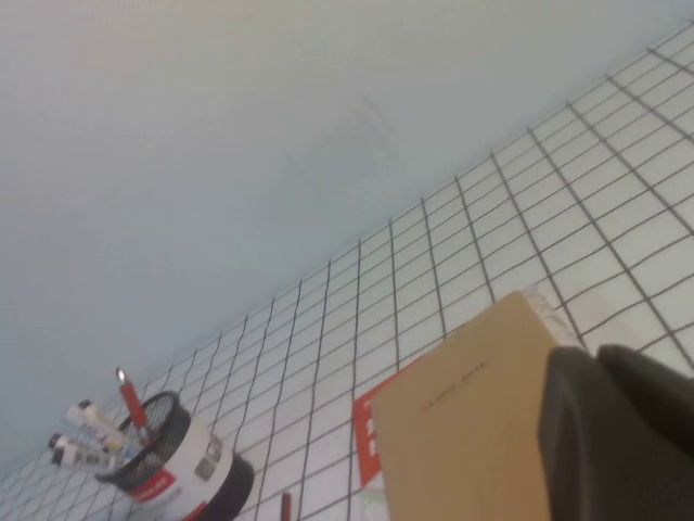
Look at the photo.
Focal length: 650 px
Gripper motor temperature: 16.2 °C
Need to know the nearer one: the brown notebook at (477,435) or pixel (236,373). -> Should be the brown notebook at (477,435).
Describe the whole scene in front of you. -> A white surface with a dark grid of lines stretches across a tilted view, with a plain grey background behind it. A tan notebook lies on top of something red, next to a dark, blurry part at the right edge that is probably your gripper. At the lower left, a black and white holder contains several pens or markers.
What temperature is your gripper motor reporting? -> My gripper motor is reporting 16.2 °C.
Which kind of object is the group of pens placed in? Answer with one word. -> Holder
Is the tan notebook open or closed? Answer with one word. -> Closed
